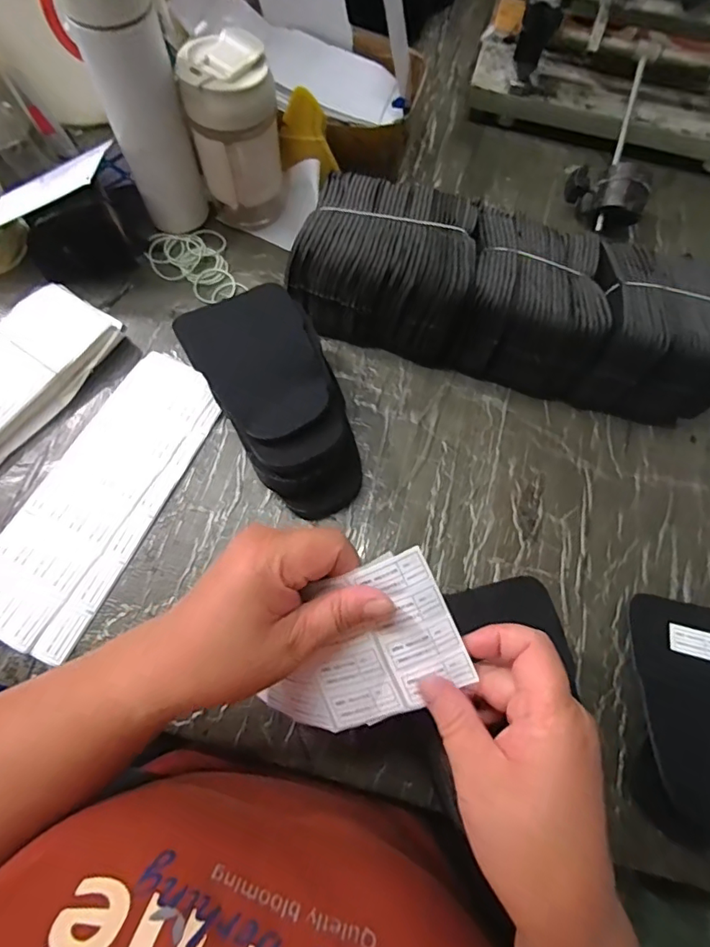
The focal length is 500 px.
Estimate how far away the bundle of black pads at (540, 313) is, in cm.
47.0
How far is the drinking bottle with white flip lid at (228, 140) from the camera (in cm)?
49.0
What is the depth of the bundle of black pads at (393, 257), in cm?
47.7
